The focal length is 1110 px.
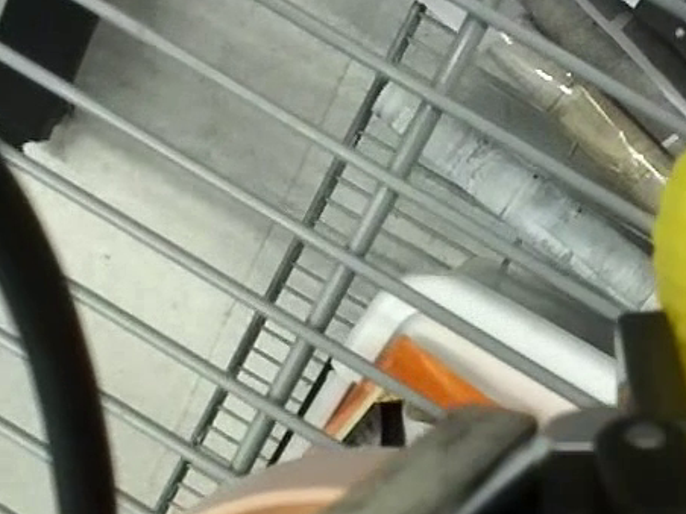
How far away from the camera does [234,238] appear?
39.80 inches

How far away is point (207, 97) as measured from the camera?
0.985m

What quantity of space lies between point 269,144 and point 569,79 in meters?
0.322

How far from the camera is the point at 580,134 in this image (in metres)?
0.736

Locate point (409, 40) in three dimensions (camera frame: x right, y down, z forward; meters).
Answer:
(0.049, -0.158, 0.822)

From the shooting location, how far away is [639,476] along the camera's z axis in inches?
4.53

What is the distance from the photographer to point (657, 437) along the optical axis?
0.123m

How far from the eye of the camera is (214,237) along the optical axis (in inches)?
40.09

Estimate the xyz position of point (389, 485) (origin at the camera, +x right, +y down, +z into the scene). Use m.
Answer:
(0.005, 0.024, 0.120)

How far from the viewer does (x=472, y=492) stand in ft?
0.381

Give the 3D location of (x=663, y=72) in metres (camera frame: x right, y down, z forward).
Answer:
(0.205, -0.120, 0.694)

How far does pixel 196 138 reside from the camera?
3.273ft

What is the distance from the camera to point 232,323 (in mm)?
1027
